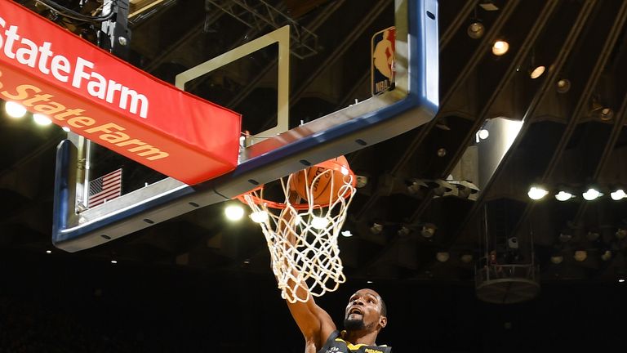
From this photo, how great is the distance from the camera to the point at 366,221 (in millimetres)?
15953

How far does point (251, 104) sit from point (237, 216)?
116 inches

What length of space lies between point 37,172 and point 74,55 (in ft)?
32.1

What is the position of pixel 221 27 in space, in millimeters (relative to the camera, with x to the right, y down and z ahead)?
(-1143, -1854, 11617)

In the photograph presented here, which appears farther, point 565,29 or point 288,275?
point 565,29

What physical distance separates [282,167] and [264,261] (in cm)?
1288

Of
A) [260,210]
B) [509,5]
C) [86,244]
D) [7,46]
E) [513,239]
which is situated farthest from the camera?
[513,239]

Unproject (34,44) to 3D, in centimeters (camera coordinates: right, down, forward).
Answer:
(-124, -58, 414)

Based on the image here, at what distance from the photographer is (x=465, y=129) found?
45.4ft

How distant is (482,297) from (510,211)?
1.73 meters

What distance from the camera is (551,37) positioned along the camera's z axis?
41.3 feet

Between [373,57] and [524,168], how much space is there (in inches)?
460

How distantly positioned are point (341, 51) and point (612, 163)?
20.4ft

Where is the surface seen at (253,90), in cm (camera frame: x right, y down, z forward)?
(-74, -107, 1156)

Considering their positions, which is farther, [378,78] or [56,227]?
[56,227]

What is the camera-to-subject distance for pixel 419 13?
4035mm

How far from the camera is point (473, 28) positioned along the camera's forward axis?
11.8 meters

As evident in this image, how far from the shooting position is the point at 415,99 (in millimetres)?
3887

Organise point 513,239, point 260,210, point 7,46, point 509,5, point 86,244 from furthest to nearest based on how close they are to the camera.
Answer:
point 513,239 > point 509,5 > point 260,210 > point 86,244 > point 7,46

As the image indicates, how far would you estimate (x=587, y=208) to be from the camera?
1673 cm

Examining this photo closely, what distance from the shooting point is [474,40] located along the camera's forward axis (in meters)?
12.5

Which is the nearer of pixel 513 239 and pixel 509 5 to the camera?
pixel 509 5

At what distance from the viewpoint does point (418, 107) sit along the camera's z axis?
12.7 feet
